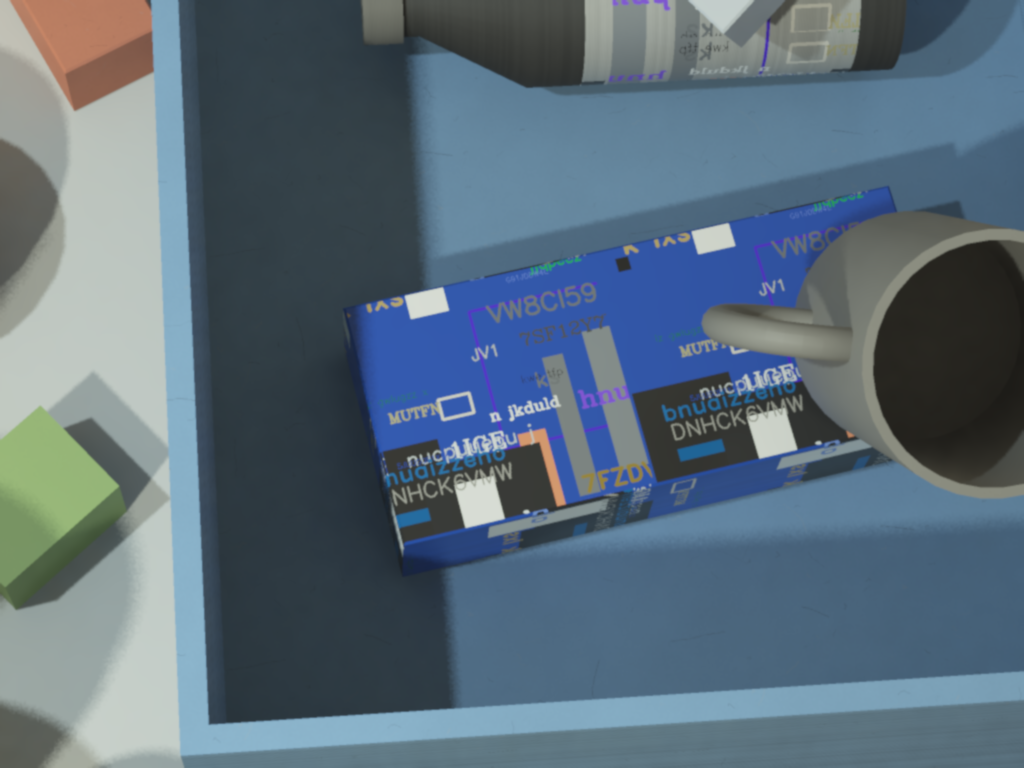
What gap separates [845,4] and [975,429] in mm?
148

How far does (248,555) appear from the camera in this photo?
2.916ft

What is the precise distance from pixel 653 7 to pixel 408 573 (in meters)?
0.20

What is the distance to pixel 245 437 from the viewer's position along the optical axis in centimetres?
90.2

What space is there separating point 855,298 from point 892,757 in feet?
0.47

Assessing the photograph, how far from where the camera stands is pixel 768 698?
2.498 feet

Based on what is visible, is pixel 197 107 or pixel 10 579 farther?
pixel 197 107

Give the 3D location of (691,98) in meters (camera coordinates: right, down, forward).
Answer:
(0.061, -0.097, 0.948)

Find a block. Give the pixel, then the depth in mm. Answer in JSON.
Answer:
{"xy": [48, 504], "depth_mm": 865}

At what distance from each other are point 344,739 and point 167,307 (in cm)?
13.4

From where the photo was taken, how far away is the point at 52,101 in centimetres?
94.0

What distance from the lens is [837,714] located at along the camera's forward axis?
0.76 meters

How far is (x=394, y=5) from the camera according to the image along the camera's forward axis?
906mm

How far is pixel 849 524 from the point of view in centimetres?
90.1

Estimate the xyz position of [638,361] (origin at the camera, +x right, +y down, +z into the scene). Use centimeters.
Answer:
(4.0, -0.7, 87.5)

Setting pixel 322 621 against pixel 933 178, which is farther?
pixel 933 178

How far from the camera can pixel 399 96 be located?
943 mm
